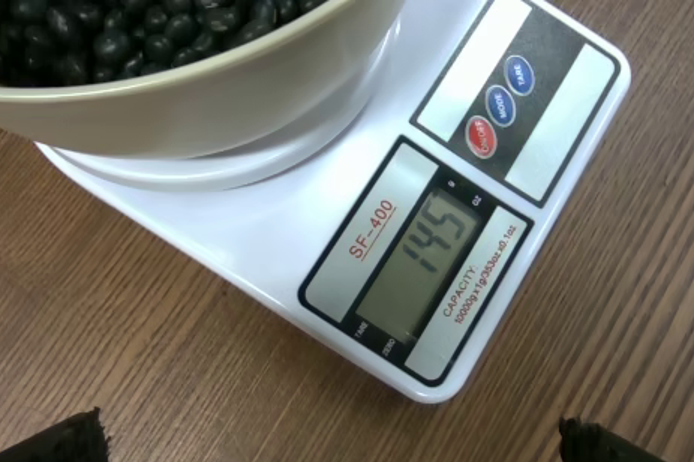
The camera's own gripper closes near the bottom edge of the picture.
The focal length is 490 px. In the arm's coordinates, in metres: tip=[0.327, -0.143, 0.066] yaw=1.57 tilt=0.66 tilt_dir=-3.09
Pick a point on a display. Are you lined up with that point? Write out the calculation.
Display: at (405, 290)
Where the gripper would land, going straight down: (351, 412)
Gap right in the picture: about 0.018 m
Gap up in the picture: about 0.041 m
Picture right, in the arm's axes = (cos(yaw), sin(yaw)) = (cos(1.57), sin(1.57)) = (0.001, 1.000)
Picture up, in the arm's axes = (-sin(yaw), cos(yaw)) = (-1.000, 0.001)
Move = gap right * picture right + gap up * picture up = 0.018 * (0.001, 1.000) + 0.041 * (-1.000, 0.001) = (-0.041, 0.018) m
Goal = tip + move = (0.327, -0.143) + (-0.041, 0.018) = (0.286, -0.125) m
Length of the move = sqrt((-0.041)^2 + 0.018^2) = 0.045 m
Lined up (within 0.02 m)? 0.045 >= 0.02, so no
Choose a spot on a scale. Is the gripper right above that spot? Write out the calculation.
Scale: at (370, 218)
Where the gripper would land, going straight down: (351, 412)
Gap right in the picture: about 0.007 m
Gap up in the picture: about 0.065 m
Picture right, in the arm's axes = (cos(yaw), sin(yaw)) = (cos(1.57), sin(1.57)) = (0.001, 1.000)
Picture up, in the arm's axes = (-sin(yaw), cos(yaw)) = (-1.000, 0.001)
Move = gap right * picture right + gap up * picture up = 0.007 * (0.001, 1.000) + 0.065 * (-1.000, 0.001) = (-0.065, 0.007) m
Goal = tip + move = (0.327, -0.143) + (-0.065, 0.007) = (0.262, -0.136) m
Length of the move = sqrt((-0.065)^2 + 0.007^2) = 0.065 m
Lined up (within 0.02 m)? 0.065 >= 0.02, so no
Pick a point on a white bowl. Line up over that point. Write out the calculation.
White bowl: at (191, 111)
Where the gripper would land, going straight down: (351, 412)
Gap right in the picture: about -0.029 m
Gap up in the picture: about 0.064 m
Picture right, in the arm's axes = (cos(yaw), sin(yaw)) = (cos(1.57), sin(1.57)) = (0.001, 1.000)
Picture up, in the arm's axes = (-sin(yaw), cos(yaw)) = (-1.000, 0.001)
Move = gap right * picture right + gap up * picture up = -0.029 * (0.001, 1.000) + 0.064 * (-1.000, 0.001) = (-0.064, -0.029) m
Goal = tip + move = (0.327, -0.143) + (-0.064, -0.029) = (0.263, -0.172) m
Length of the move = sqrt((-0.064)^2 + (-0.029)^2) = 0.070 m
Lined up before moving (within 0.02 m)? 0.070 >= 0.02, so no
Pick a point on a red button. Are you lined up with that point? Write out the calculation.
Red button: at (481, 134)
Where the gripper would land, going straight down: (351, 412)
Gap right in the picture: about 0.047 m
Gap up in the picture: about 0.096 m
Picture right, in the arm's axes = (cos(yaw), sin(yaw)) = (cos(1.57), sin(1.57)) = (0.001, 1.000)
Picture up, in the arm's axes = (-sin(yaw), cos(yaw)) = (-1.000, 0.001)
Move = gap right * picture right + gap up * picture up = 0.047 * (0.001, 1.000) + 0.096 * (-1.000, 0.001) = (-0.096, 0.047) m
Goal = tip + move = (0.327, -0.143) + (-0.096, 0.047) = (0.231, -0.096) m
Length of the move = sqrt((-0.096)^2 + 0.047^2) = 0.107 m
Lined up (within 0.02 m)? 0.107 >= 0.02, so no
